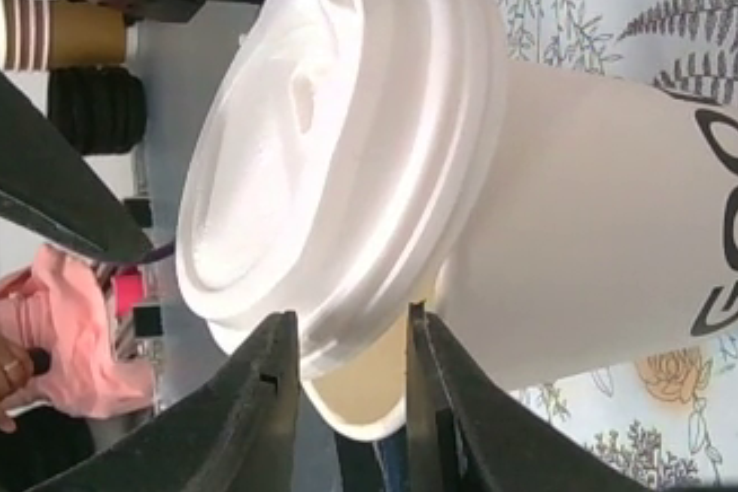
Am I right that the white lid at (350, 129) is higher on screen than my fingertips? yes
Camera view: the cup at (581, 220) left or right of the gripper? right
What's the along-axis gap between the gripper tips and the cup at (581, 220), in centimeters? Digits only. 2.9
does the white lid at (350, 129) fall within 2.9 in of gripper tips yes
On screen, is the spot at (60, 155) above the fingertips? yes
